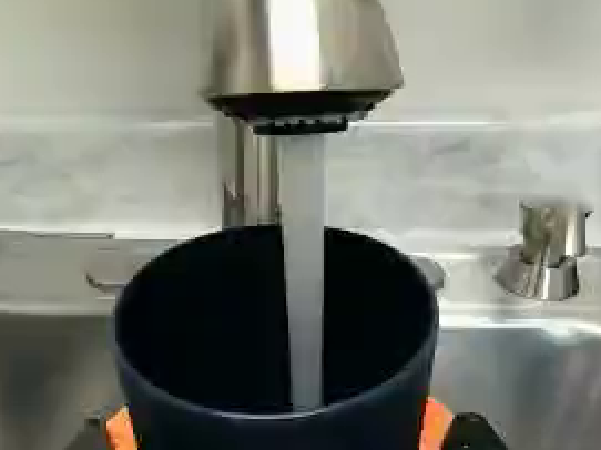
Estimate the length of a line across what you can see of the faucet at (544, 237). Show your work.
Real size ≈ 6.3 cm
Endpoints: (534, 297), (551, 201)
Size in pixels = √((551 - 534)² + (297 - 201)²) = 97 px
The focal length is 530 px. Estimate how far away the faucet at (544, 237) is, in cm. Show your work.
Distance from the camera = focal length · real size / size in pixels = 530 · 6.3 / 97 = 34.4 cm
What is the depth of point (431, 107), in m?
0.420
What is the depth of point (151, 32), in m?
0.411
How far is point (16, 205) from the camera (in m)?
0.469
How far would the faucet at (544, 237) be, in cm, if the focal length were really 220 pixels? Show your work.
Distance from the camera = focal length · real size / size in pixels = 220 · 6.3 / 97 = 14.3 cm
